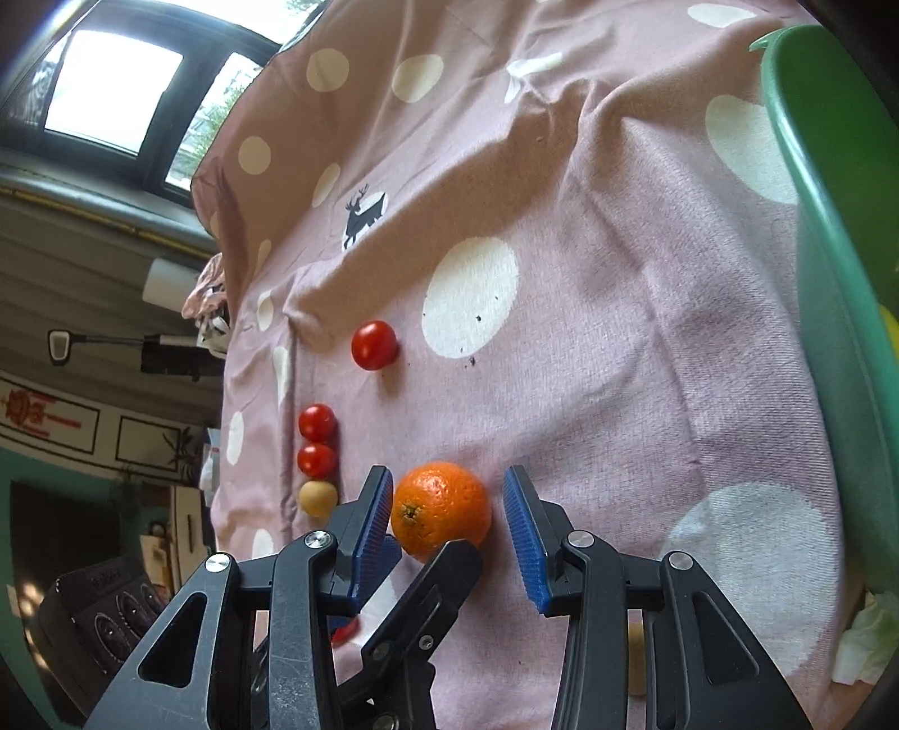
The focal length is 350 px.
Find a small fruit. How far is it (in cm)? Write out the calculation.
Location: (372, 346)
Edges: (368, 322), (379, 369)
Size in pixels = sqrt((379 - 368)**2 + (369 - 322)**2) = 48 px
True size ~ 2.9 cm
Distance from the camera = focal length * true size / size in pixels = 350 * 2.9 / 48 = 21.1 cm
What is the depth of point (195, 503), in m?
1.528
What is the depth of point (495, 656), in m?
0.116
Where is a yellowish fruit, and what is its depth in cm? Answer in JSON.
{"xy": [316, 497], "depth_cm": 20.4}
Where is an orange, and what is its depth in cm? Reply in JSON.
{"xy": [441, 503], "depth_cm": 11.3}
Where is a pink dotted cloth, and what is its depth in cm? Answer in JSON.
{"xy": [557, 191], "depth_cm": 14.6}
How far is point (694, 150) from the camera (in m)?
0.086
